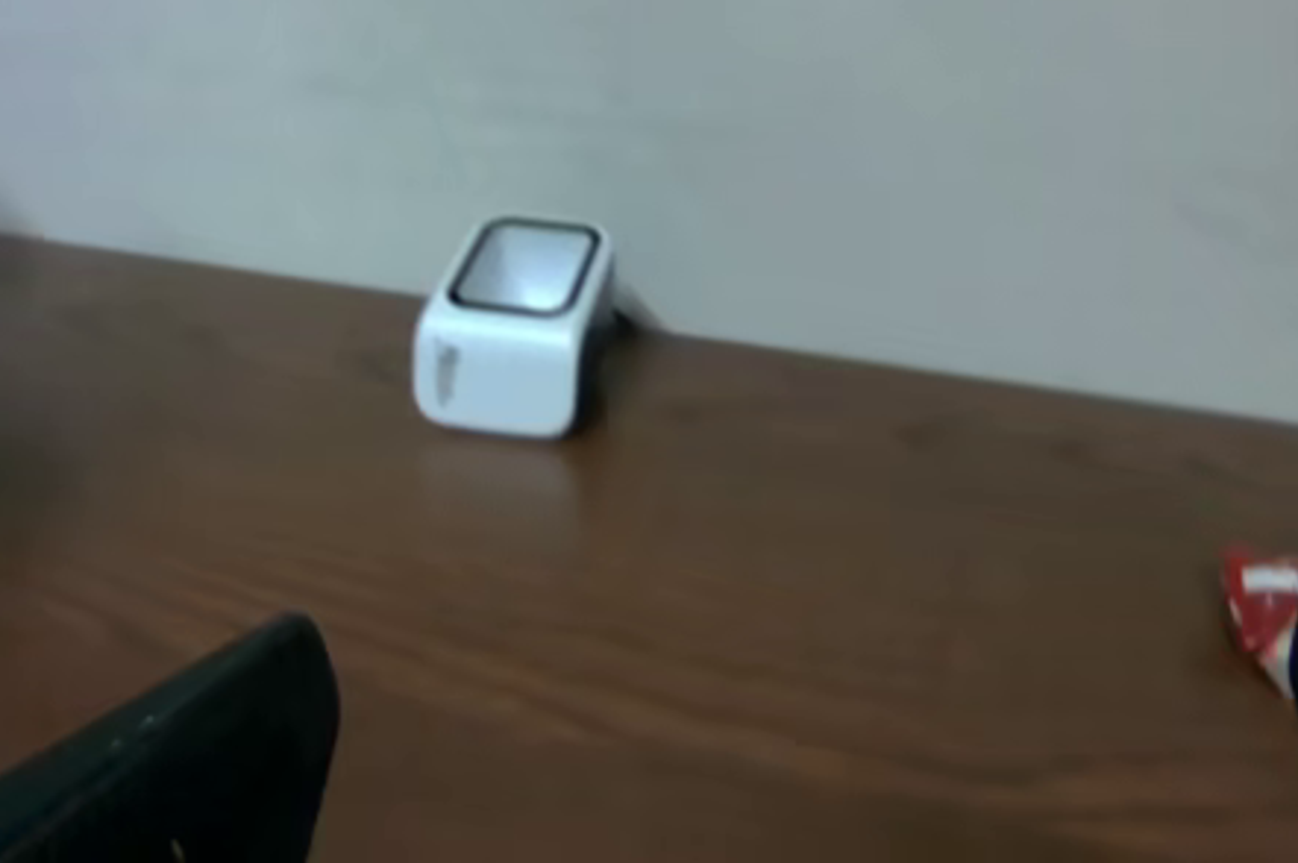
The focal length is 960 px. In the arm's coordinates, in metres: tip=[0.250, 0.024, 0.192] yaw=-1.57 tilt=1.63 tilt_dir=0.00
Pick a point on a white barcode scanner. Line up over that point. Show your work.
White barcode scanner: pixel (518, 309)
Going straight down, the gripper lands: below the image
Gap right in the image ≈ -0.135 m
Gap up in the image ≈ 0.401 m
Image right, in the arm's axes = (cos(yaw), sin(yaw)) = (cos(-1.57), sin(-1.57)) = (0.001, -1.000)
Image up, in the arm's axes = (-sin(yaw), cos(yaw)) = (1.000, 0.001)
Move = gap right · image right + gap up · image up = -0.135 · (0.001, -1.000) + 0.401 · (1.000, 0.001) = (0.401, 0.135) m
New position = tip + move = (0.250, 0.024) + (0.401, 0.135) = (0.651, 0.159) m
Distance to move = √(0.401² + 0.135²) = 0.423 m
Lined up already (within 0.02 m)? 0.423 ≥ 0.02, so no
